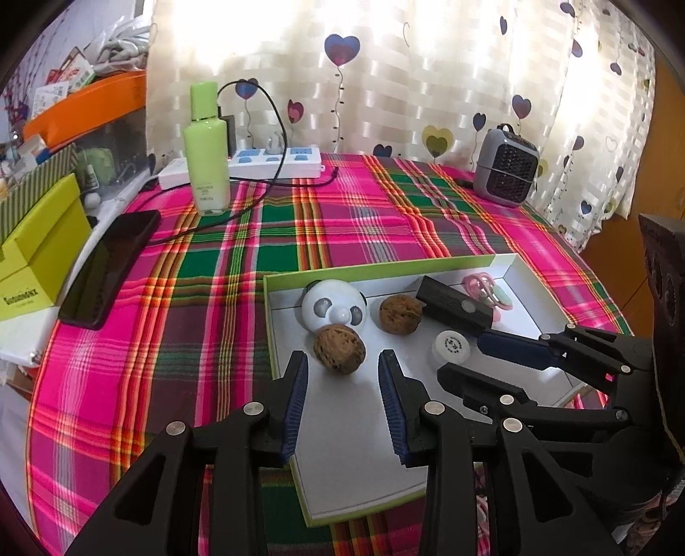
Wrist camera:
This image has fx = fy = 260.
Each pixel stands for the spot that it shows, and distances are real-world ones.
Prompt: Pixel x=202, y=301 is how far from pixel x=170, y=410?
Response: About 9.0 cm, straight-line.

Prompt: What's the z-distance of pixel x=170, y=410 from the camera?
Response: Around 12.9 cm.

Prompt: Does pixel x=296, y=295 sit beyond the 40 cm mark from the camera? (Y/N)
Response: N

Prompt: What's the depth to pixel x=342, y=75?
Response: About 35.1 cm from the camera.

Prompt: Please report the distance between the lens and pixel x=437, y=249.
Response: Maybe 26.6 cm.

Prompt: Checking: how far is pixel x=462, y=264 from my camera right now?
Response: I'd say 21.0 cm.

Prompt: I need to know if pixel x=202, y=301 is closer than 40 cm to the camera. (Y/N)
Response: Y

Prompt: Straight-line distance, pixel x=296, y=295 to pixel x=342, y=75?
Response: It comes to 41.9 cm.

